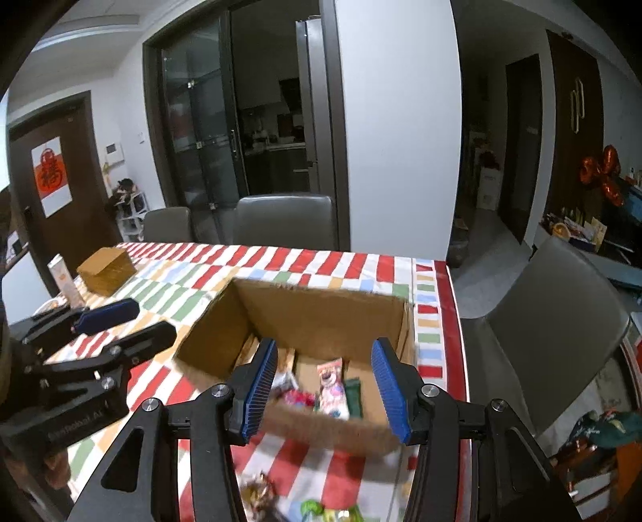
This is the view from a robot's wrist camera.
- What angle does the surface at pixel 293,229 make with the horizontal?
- 60 degrees
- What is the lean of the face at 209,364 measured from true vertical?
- 0 degrees
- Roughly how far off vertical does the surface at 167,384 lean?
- 90 degrees
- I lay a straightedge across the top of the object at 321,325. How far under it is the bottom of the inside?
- 141 mm
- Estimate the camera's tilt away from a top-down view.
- 58 degrees
